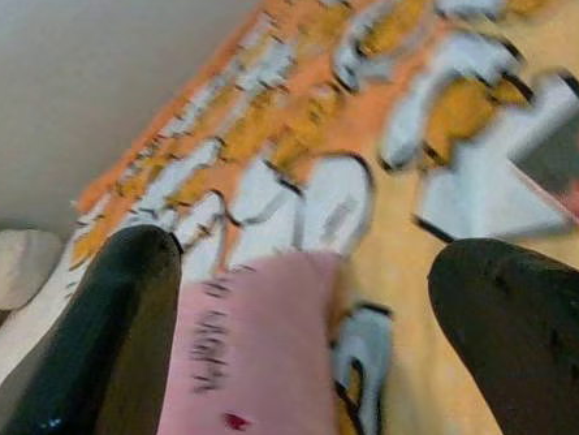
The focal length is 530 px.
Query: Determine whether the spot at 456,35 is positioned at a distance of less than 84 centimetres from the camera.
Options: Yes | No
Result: Yes
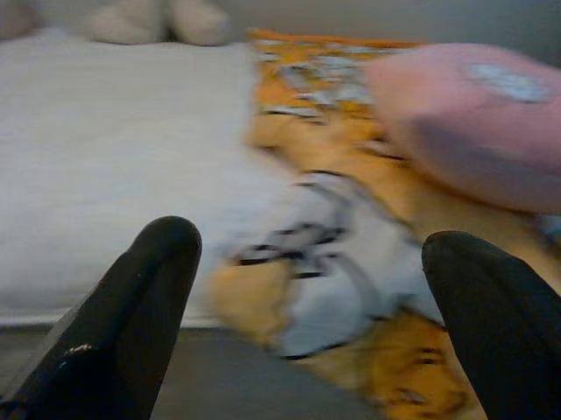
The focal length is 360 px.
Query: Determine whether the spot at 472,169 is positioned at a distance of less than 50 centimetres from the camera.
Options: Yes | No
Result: Yes
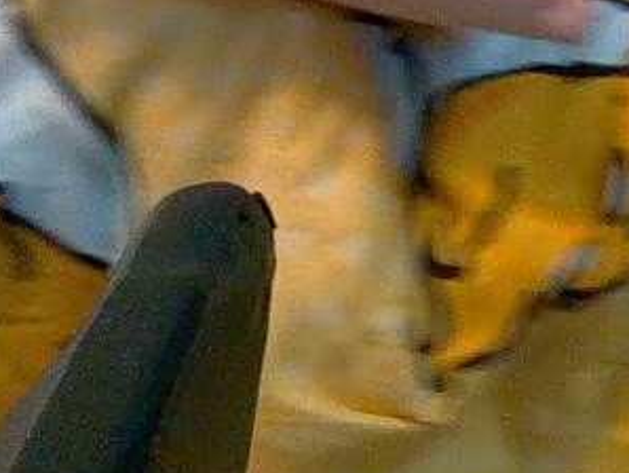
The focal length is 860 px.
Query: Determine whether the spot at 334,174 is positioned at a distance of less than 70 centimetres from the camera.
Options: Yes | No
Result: Yes
